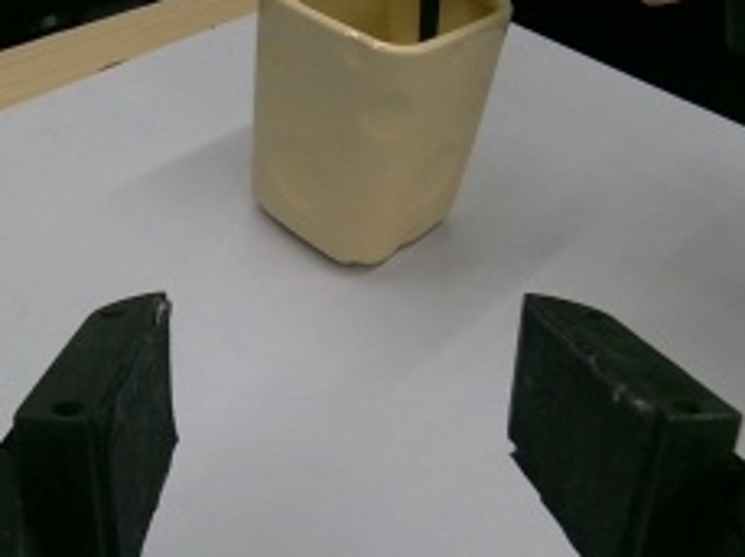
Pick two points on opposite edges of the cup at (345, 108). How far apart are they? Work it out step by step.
Actual span ≈ 9.6 cm
Opposite edges: (254, 105), (479, 114)
Apparent span = √((479 - 254)² + (114 - 105)²) = 225 px
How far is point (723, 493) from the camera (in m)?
0.08
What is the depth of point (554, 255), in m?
0.35
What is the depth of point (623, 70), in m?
0.53
